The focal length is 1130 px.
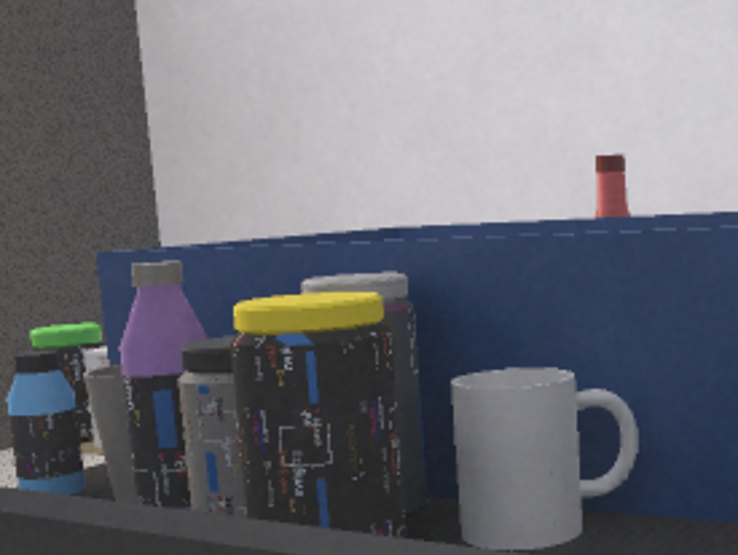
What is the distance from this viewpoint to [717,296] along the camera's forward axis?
2.018 feet

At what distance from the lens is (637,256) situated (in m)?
0.641

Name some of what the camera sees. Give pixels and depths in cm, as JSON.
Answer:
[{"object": "bottle", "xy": [44, 424], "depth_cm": 83.1}, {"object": "mug", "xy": [527, 457], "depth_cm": 60.5}, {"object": "jar", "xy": [318, 411], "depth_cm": 58.5}]

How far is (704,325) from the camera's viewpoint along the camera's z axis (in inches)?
24.45

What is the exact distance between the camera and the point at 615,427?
65.8 cm

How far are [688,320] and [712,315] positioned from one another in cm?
1.5

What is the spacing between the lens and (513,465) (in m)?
0.606

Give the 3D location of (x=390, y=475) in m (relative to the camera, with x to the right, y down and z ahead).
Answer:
(0.011, 0.108, 0.608)

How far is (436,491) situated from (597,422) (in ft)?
0.426

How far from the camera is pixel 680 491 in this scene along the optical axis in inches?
25.10

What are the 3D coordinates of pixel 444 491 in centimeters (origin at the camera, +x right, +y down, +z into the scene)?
(4.9, 14.1, 73.4)

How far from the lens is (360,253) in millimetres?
754

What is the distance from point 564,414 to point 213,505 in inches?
8.39

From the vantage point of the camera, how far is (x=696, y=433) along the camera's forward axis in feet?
2.063

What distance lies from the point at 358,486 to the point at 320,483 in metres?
0.020
